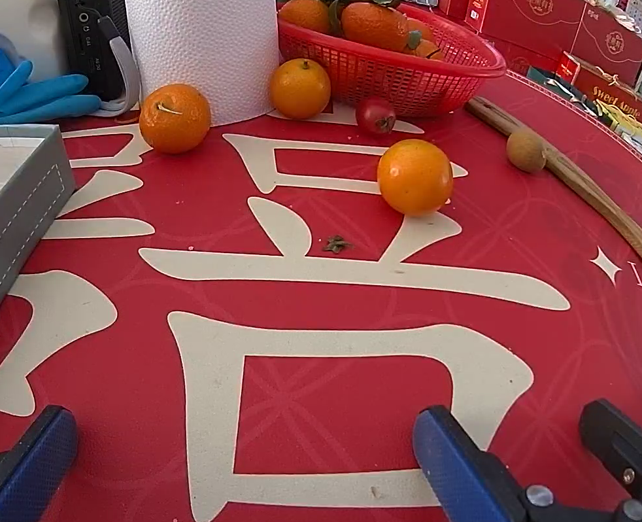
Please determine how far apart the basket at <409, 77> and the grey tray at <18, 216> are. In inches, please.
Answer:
8 inches
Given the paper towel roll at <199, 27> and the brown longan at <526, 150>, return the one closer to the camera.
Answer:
the paper towel roll
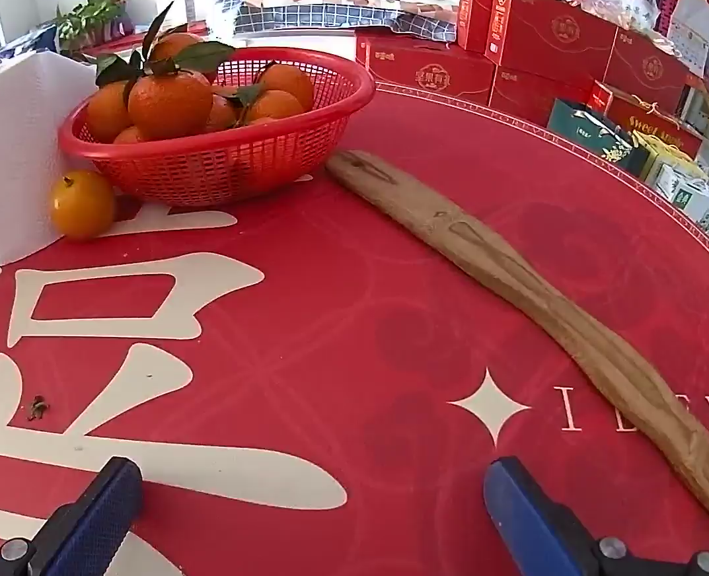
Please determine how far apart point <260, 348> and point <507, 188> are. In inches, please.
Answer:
7 inches
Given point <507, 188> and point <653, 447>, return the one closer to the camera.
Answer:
point <653, 447>
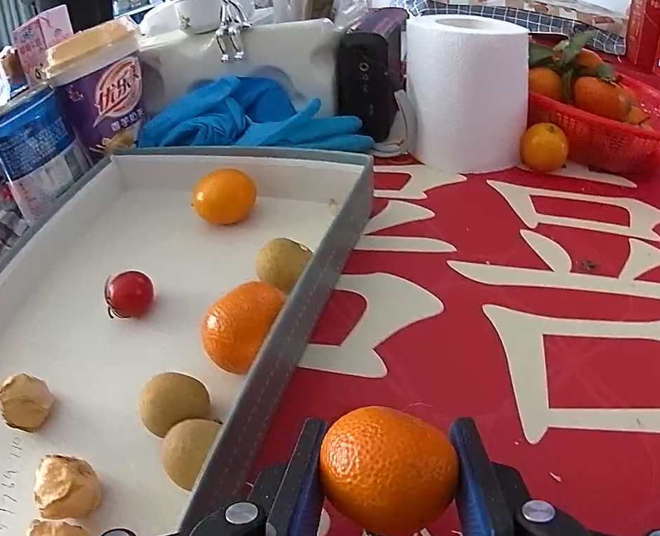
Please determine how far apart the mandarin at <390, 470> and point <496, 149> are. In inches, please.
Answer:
9 inches
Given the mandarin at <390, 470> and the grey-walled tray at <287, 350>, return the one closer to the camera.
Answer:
the mandarin
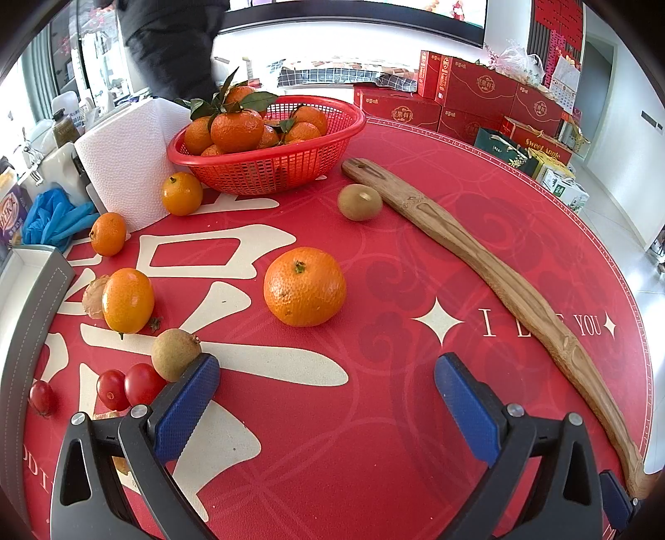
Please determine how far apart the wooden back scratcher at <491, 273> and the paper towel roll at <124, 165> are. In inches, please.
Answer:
10 inches
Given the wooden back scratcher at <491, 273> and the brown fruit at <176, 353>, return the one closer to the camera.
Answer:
the brown fruit
